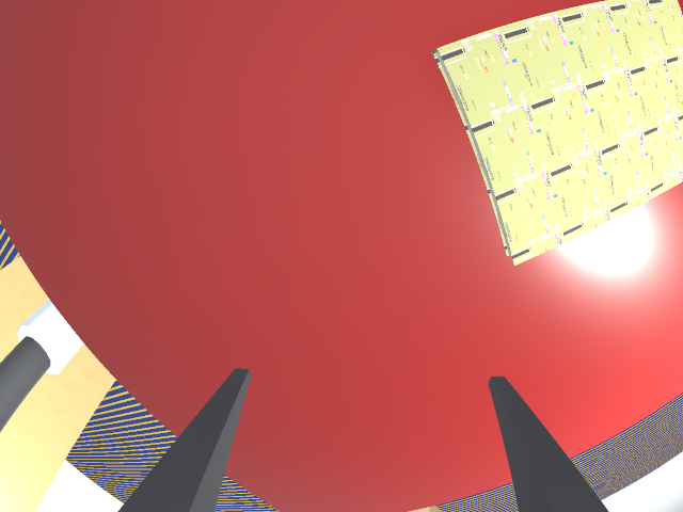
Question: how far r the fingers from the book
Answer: 9 inches.

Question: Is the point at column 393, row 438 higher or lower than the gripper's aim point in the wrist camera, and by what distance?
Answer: Down: 10 inches.

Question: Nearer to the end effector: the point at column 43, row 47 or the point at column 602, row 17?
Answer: The point at column 602, row 17.

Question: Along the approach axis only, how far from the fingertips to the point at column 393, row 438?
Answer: 5 inches.

